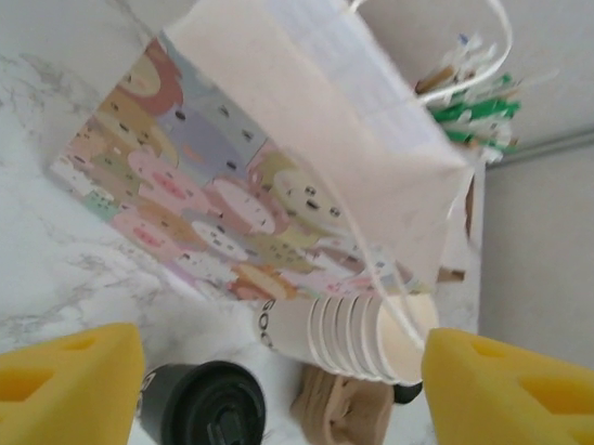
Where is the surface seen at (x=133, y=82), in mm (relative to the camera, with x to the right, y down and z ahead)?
(-80, -69, 202)

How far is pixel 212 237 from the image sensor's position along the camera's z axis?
1.052 feet

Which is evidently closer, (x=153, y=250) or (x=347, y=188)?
(x=347, y=188)

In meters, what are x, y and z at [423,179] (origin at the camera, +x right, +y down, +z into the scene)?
(0.096, -0.033, 0.327)

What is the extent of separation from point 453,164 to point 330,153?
9.2 centimetres

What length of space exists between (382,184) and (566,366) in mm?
274

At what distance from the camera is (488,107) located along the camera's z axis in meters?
0.470

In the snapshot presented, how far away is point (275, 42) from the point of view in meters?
0.283

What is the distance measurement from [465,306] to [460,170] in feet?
1.816

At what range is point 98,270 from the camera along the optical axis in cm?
38.6

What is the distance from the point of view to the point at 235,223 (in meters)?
0.283

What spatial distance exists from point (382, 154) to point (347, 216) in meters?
0.127

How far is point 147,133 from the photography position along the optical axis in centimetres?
23.4

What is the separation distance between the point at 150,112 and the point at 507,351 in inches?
7.75

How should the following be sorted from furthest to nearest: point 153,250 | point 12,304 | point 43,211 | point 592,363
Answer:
point 592,363
point 153,250
point 43,211
point 12,304

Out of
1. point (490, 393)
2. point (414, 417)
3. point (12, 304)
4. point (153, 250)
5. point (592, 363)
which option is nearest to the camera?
point (490, 393)

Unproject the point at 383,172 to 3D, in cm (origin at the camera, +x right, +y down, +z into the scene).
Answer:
(6.8, -4.0, 33.8)

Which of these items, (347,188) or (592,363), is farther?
(592,363)

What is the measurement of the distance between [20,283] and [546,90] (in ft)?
2.817

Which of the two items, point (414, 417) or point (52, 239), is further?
point (414, 417)

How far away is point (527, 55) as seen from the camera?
70.9cm

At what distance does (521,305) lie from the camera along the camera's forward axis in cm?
84.0

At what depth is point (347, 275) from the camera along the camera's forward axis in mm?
283
